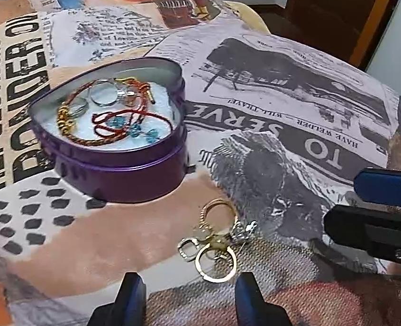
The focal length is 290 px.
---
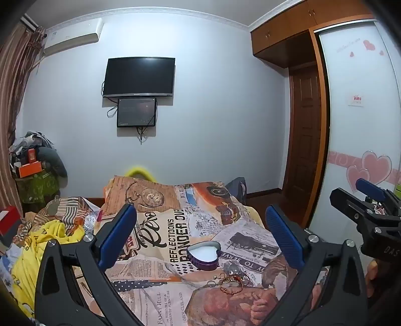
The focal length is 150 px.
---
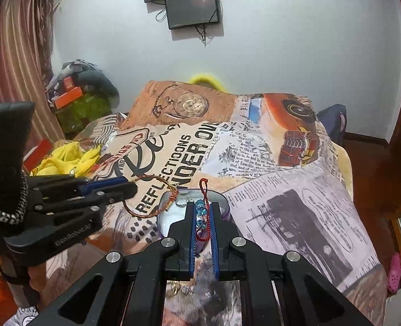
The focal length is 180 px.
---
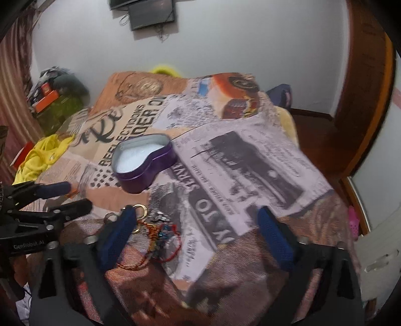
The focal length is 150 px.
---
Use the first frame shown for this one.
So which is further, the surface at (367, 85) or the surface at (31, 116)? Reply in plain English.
The surface at (367, 85) is further away.
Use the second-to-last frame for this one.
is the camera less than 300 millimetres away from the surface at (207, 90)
No.
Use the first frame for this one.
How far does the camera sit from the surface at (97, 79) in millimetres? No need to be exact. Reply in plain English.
About 182 millimetres from the camera.
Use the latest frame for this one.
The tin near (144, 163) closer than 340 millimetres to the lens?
Yes.
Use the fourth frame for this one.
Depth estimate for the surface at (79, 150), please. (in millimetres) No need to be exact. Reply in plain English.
About 260 millimetres from the camera.
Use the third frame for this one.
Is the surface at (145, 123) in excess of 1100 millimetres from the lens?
No.
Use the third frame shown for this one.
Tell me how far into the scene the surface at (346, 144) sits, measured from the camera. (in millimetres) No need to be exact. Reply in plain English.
Estimated at 1267 millimetres.
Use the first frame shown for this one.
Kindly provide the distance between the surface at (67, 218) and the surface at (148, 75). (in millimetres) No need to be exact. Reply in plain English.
Straight line: 107 millimetres.
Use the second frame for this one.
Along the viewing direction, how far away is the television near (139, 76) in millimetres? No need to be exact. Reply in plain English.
It's 1271 millimetres away.
